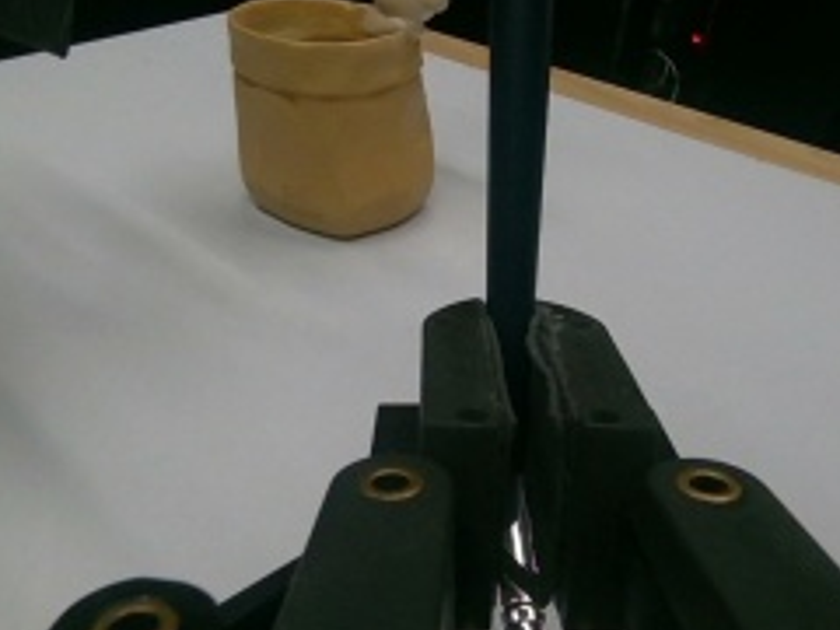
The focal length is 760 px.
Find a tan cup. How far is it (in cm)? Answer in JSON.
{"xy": [330, 96], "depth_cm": 28.1}
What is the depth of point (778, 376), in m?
0.257
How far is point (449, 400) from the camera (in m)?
0.080
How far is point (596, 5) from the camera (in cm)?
156.1
